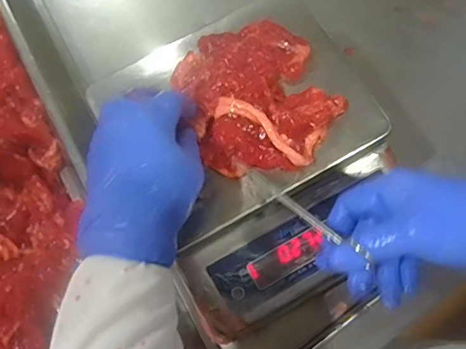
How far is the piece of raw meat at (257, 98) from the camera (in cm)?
41.3
